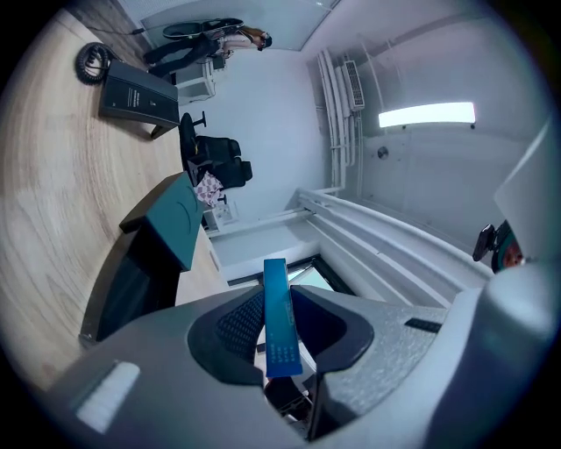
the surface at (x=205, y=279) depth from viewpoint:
0.45 m
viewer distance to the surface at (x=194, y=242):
0.31 m
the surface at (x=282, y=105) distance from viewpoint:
1.95 m
